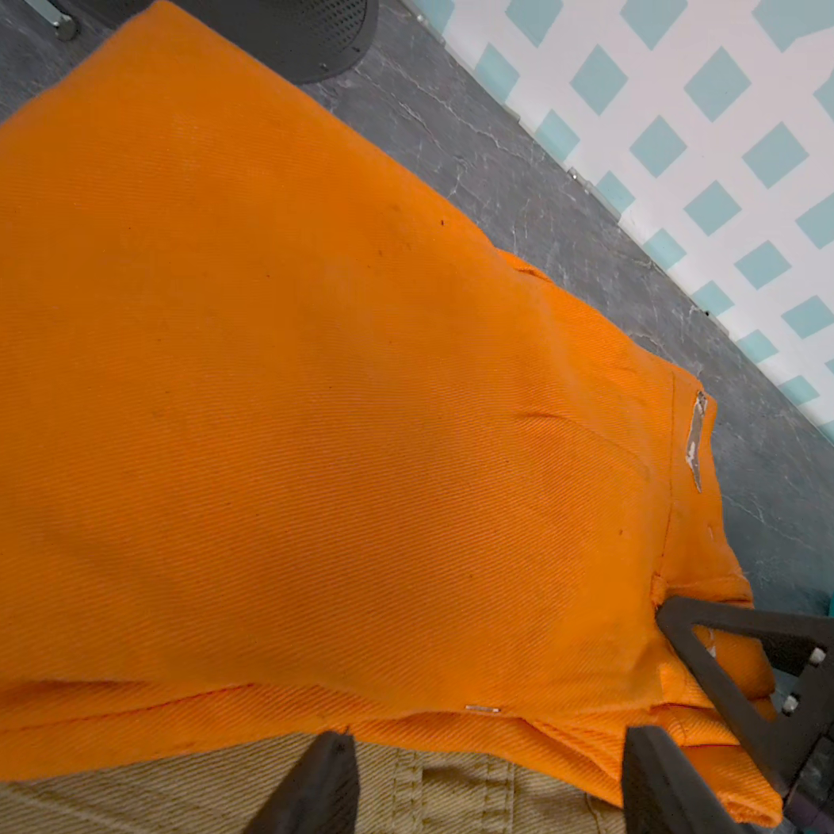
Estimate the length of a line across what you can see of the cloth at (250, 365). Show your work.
Real size: about 23.5 cm
Endpoints: (245, 740), (255, 62)
Apparent size = sqrt((255 - 245)^2 + (740 - 62)^2) = 678 px
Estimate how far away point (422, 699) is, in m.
0.17
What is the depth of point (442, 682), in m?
0.17
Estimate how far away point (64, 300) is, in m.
0.15
